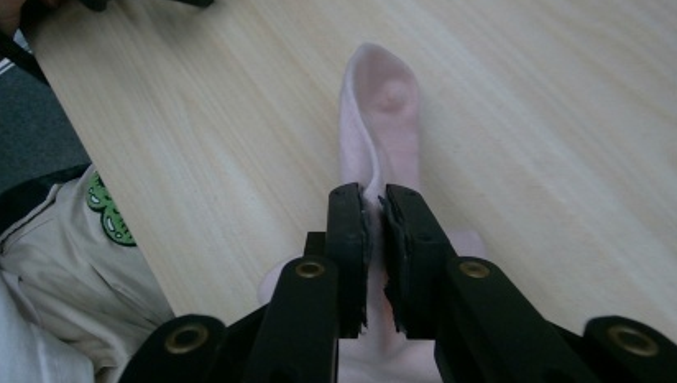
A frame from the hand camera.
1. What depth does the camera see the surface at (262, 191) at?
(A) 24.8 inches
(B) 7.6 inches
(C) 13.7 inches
B
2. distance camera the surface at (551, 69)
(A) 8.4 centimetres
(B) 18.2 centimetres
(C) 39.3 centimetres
B
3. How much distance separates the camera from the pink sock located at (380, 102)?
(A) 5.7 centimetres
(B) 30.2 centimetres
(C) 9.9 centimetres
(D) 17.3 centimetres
D
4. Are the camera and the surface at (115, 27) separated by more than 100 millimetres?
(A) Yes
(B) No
A
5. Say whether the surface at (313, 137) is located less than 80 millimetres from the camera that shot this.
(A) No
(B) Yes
A
